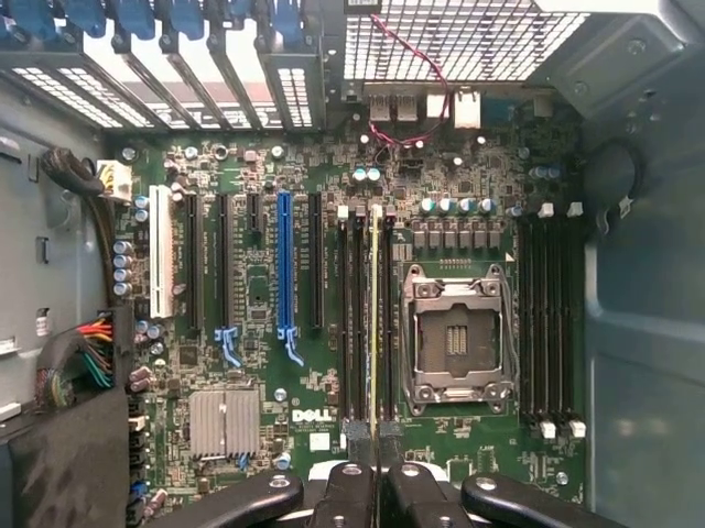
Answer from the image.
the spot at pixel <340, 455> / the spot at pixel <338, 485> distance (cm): 22.3
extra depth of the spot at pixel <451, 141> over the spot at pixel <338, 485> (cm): 21.2
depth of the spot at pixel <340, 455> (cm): 29.8
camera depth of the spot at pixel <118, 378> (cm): 27.3
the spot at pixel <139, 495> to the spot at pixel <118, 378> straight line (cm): 8.3
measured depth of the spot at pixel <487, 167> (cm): 30.5
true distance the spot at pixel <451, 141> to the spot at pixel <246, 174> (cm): 14.4
